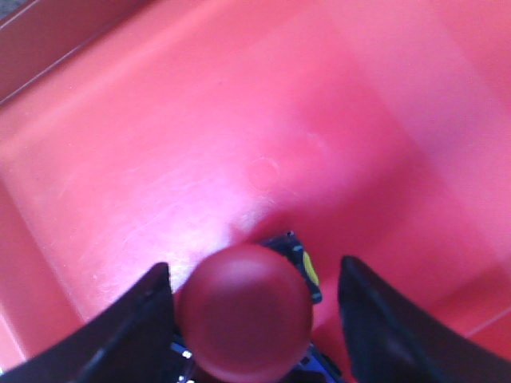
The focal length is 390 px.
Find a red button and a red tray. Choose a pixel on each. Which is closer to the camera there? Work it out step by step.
Red button: at (244, 310), depth ≈ 10.5 cm
Red tray: at (160, 143), depth ≈ 19.3 cm
Compare the depths: 10.5 < 19.3
Answer: red button
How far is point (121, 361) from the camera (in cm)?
7.4
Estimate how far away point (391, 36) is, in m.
0.184
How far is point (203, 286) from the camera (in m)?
0.108
